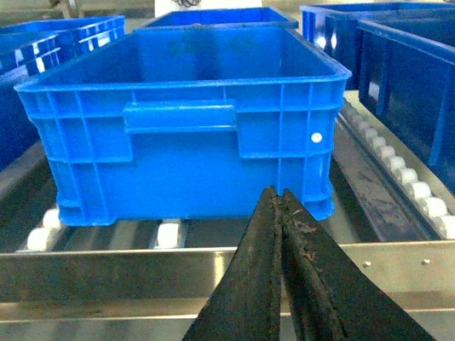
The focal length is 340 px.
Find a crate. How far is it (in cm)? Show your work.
Pixel: (178, 132)
Edges: (38, 128), (333, 120)
Size in pixels = sqrt((333 - 38)**2 + (128 - 120)**2) = 295 px
Actual size ~ 29.4 cm
Distance = focal length * actual size / size in pixels = 340 * 29.4 / 295 = 33.9 cm
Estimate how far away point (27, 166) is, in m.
0.51
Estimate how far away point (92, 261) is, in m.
0.33
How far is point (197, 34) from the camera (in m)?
0.71
